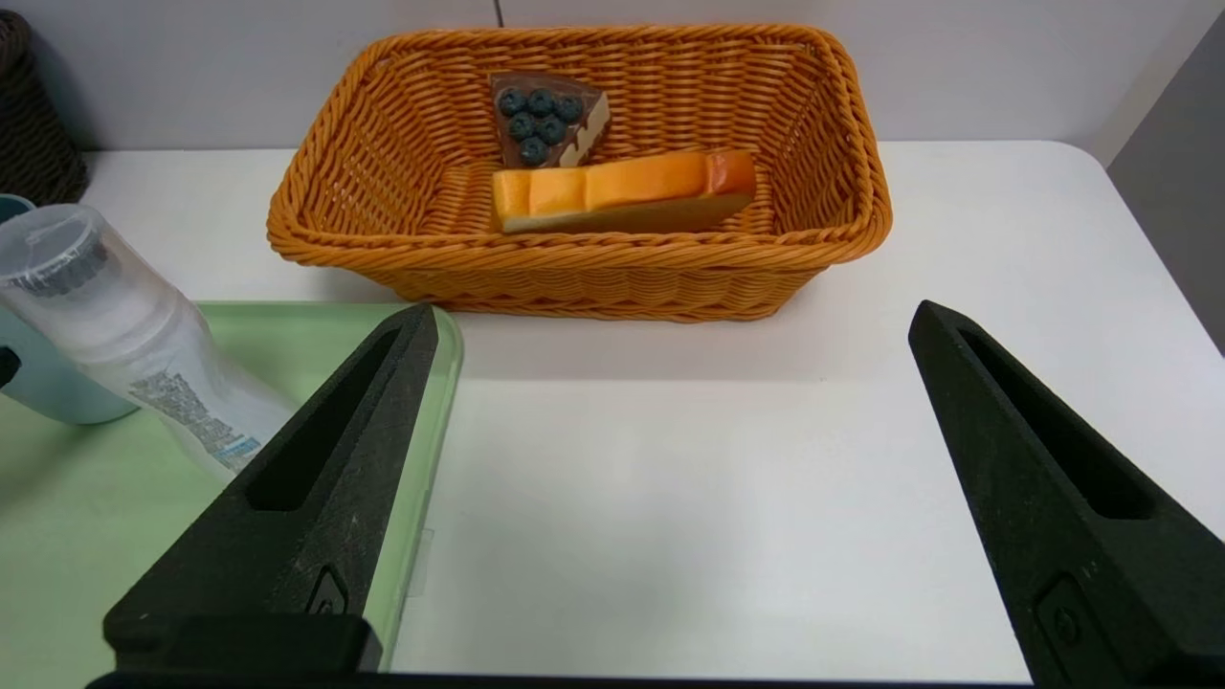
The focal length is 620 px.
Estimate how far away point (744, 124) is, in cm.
41.1
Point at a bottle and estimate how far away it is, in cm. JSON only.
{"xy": [82, 288], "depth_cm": 19.7}
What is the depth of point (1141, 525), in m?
0.070
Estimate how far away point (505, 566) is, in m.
0.280
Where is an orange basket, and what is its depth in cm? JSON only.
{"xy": [380, 209], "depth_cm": 36.9}
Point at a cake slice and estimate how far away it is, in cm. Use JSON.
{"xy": [670, 192], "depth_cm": 28.1}
